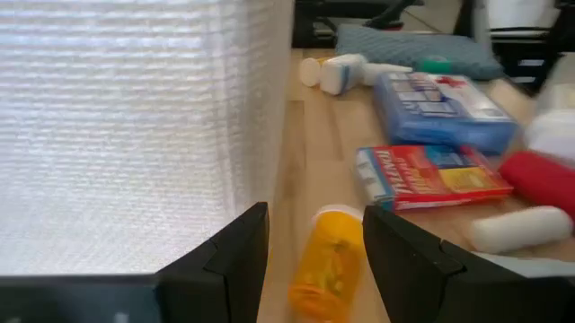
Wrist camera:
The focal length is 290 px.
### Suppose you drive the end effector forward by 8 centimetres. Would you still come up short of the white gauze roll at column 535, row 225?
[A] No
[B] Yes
B

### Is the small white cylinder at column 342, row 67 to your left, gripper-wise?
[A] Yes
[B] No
B

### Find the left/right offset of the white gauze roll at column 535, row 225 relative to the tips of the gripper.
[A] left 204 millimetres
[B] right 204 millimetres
B

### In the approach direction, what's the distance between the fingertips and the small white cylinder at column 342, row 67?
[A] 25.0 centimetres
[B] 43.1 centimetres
B

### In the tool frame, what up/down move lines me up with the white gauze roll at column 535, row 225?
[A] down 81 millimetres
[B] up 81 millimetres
A

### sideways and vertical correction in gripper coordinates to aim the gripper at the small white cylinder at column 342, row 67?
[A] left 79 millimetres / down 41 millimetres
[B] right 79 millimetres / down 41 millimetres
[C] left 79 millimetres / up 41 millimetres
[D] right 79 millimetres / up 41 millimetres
D

